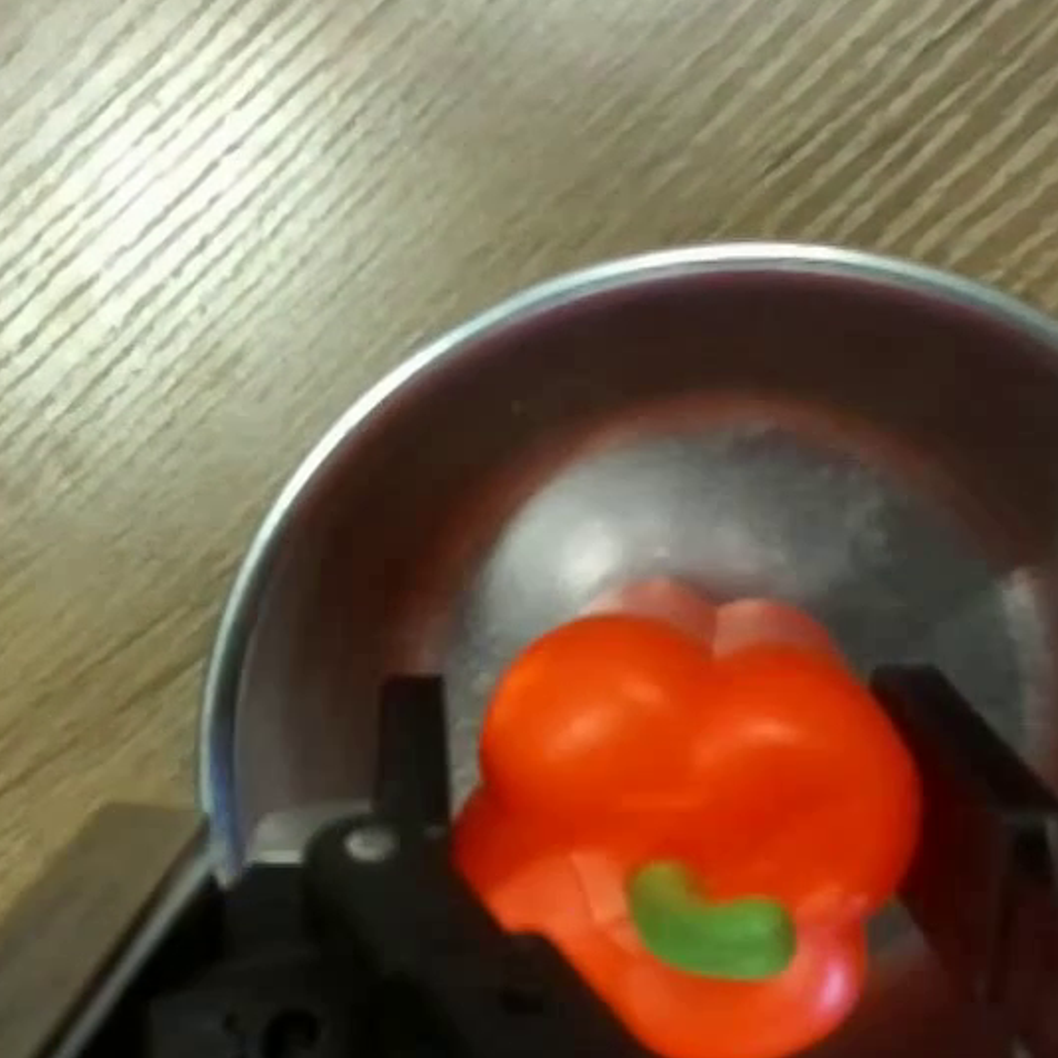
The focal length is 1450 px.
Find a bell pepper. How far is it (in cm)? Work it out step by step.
Position in the image: (684, 837)
Edge pixels: (519, 656), (865, 949)
Apparent size = sqrt((865 - 519)**2 + (949 - 656)**2) = 453 px
True size ~ 4.5 cm
Depth = focal length * true size / apparent size = 1450 * 4.5 / 453 = 14.4 cm
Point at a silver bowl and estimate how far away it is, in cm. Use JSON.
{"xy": [763, 421], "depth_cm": 19.7}
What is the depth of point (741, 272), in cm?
15.1
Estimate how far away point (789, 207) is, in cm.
19.5
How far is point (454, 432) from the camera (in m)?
0.182
